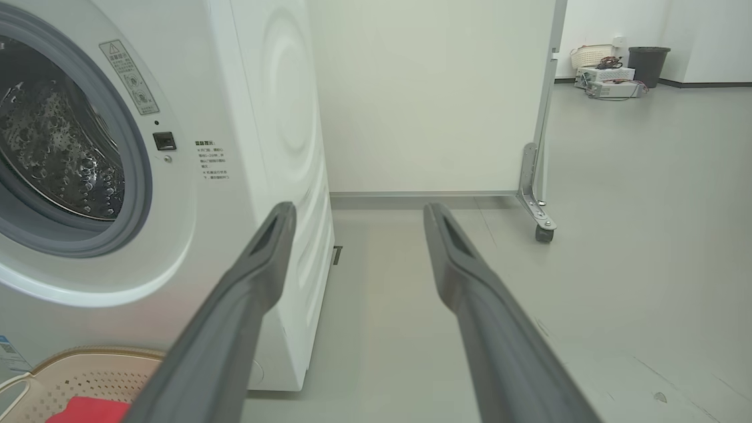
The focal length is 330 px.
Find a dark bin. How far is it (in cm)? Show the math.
Pixel: (647, 65)
Edge pixels: (627, 65), (662, 68)
Size in the image = √((662 − 627)² + (68 − 65)²) = 35 px
Physical size ≈ 28.4 cm
Depth = focal length × physical size ÷ size in the image = 330 × 28.4 ÷ 35 = 267.8 cm
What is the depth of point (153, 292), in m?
0.46
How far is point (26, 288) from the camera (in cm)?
48.4
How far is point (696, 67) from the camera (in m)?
2.54
